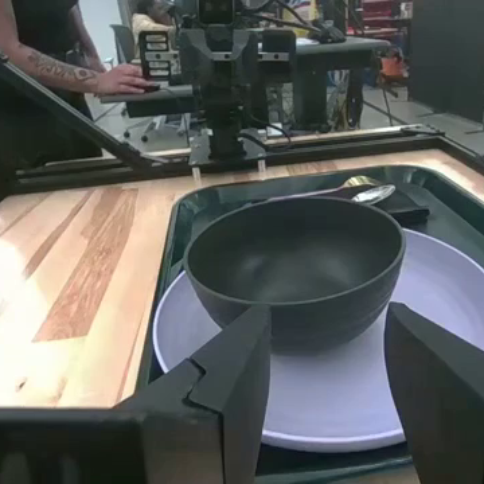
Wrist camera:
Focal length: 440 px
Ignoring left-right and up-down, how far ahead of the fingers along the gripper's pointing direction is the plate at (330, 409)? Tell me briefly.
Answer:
Roughly 0.117 metres ahead of the tips.
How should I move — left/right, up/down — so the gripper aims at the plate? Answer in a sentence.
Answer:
Shift it 0.017 metres right and 0.131 metres down.
